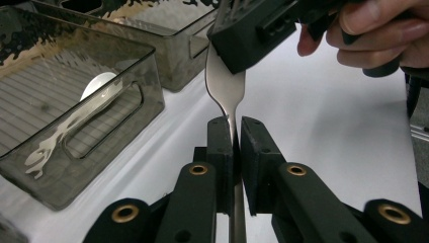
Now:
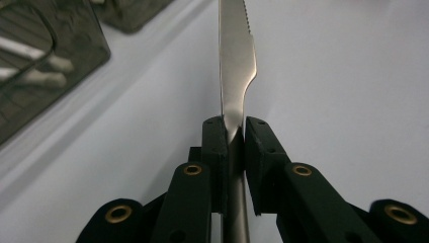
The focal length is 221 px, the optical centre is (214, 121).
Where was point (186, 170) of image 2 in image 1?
on the gripper
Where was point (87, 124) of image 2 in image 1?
out of view
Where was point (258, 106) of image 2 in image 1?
out of view
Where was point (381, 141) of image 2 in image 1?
out of view
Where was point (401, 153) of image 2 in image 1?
out of view
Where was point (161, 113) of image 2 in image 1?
out of view
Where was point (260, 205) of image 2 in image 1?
on the gripper
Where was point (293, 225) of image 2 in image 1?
on the gripper
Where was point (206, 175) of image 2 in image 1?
on the gripper
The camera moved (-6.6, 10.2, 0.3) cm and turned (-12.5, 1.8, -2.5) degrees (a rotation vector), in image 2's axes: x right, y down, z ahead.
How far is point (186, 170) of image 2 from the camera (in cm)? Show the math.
Same point in image 1: it moves with the camera, so can't triangulate
Depth by eye ~ 6.8 cm
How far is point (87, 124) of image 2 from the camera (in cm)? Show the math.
Same point in image 1: out of view, so can't triangulate
Depth by eye ~ 14.3 cm
